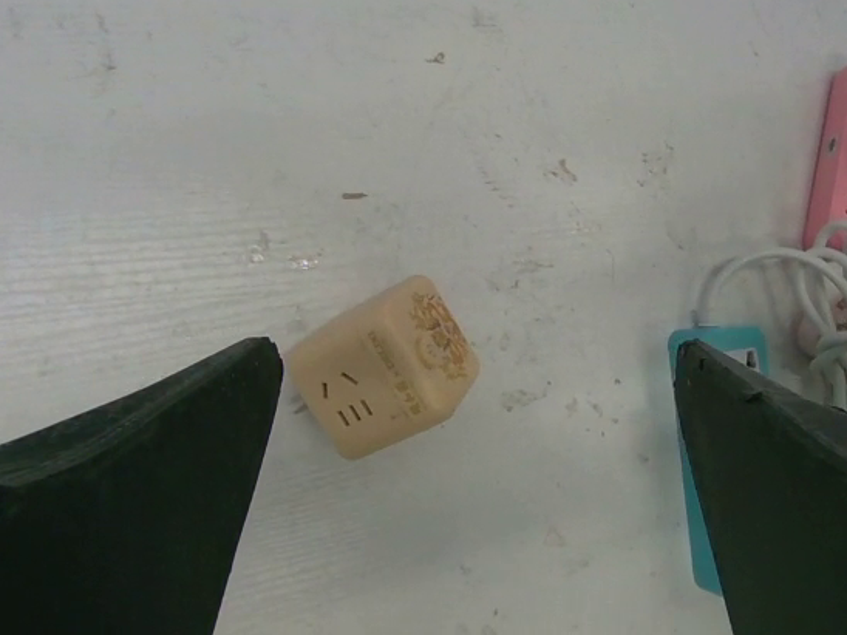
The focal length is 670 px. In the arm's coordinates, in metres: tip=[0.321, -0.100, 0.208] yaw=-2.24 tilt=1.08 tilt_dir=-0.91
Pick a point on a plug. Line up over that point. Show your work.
Plug: pixel (384, 363)
Spot straight below the gripper: (348, 358)
Error right in the picture ≈ 0.013 m
Error up in the picture ≈ -0.002 m
Picture right, in the arm's axes = (cos(yaw), sin(yaw)) = (cos(-2.24), sin(-2.24)) = (-0.620, -0.784)
Picture up, in the arm's axes = (-sin(yaw), cos(yaw)) = (0.784, -0.620)
Move = error right × picture right + error up × picture up = 0.013 × (-0.620, -0.784) + (-0.002) × (0.784, -0.620) = (-0.010, -0.009) m
Goal = tip + move = (0.321, -0.100) + (-0.010, -0.009) = (0.311, -0.109) m
Length of the move = √((-0.010)² + (-0.009)²) = 0.013 m
Lined up before the move (within 0.02 m)? 0.013 < 0.02, so yes
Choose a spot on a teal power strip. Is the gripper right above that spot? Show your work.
Teal power strip: pixel (744, 337)
Spot straight below the gripper: (348, 358)
Error right in the picture ≈ 0.245 m
Error up in the picture ≈ 0.018 m
Picture right, in the arm's axes = (cos(yaw), sin(yaw)) = (cos(-2.24), sin(-2.24)) = (-0.620, -0.784)
Picture up, in the arm's axes = (-sin(yaw), cos(yaw)) = (0.784, -0.620)
Move = error right × picture right + error up × picture up = 0.245 × (-0.620, -0.784) + 0.018 × (0.784, -0.620) = (-0.138, -0.203) m
Goal = tip + move = (0.321, -0.100) + (-0.138, -0.203) = (0.183, -0.303) m
Length of the move = √((-0.138)² + (-0.203)²) = 0.245 m
Lined up (within 0.02 m)? 0.245 ≥ 0.02, so no
